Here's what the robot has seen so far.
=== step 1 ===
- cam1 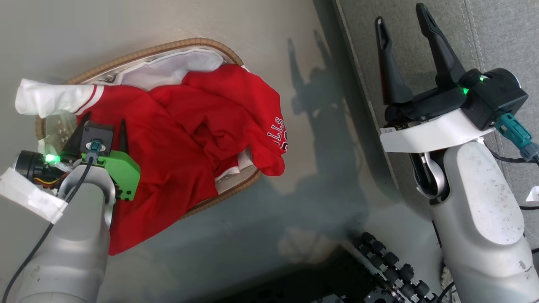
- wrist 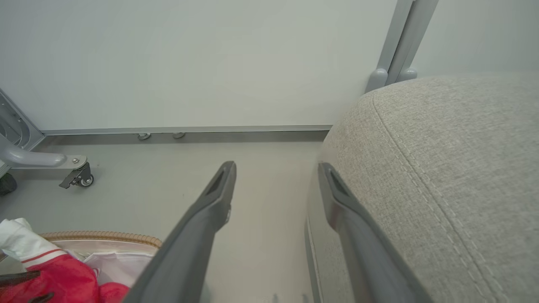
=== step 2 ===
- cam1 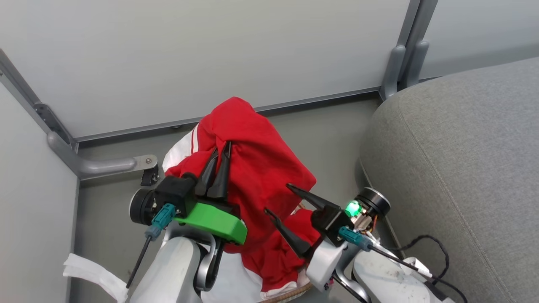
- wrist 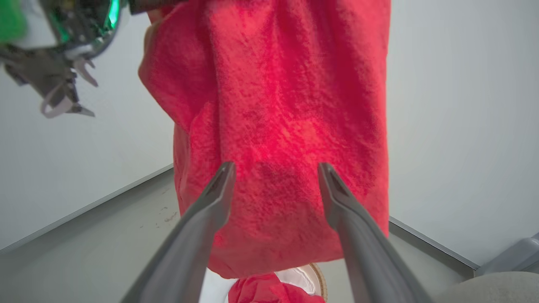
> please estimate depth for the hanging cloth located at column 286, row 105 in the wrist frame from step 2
120 millimeters.
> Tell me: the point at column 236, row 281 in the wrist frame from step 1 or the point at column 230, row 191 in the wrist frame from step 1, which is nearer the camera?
The point at column 230, row 191 in the wrist frame from step 1.
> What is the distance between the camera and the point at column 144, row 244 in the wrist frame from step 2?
533 millimeters.
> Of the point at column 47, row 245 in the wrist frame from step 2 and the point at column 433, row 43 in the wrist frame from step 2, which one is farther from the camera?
The point at column 47, row 245 in the wrist frame from step 2.
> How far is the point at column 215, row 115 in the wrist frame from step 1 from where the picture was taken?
548 millimeters.
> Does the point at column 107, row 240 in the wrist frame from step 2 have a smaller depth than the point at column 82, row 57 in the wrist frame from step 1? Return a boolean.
False
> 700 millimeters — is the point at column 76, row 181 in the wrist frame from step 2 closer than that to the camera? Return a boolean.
True
